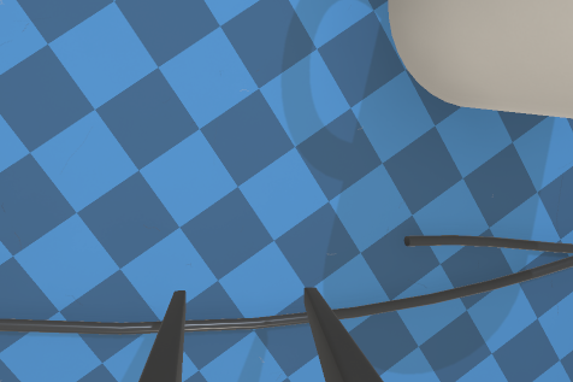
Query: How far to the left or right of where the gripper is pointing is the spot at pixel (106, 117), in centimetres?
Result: Left: 4.7 cm
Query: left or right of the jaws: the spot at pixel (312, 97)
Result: Right
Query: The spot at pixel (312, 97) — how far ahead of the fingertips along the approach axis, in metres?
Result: 0.038 m
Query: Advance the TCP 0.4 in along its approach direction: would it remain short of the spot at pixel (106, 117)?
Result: Yes
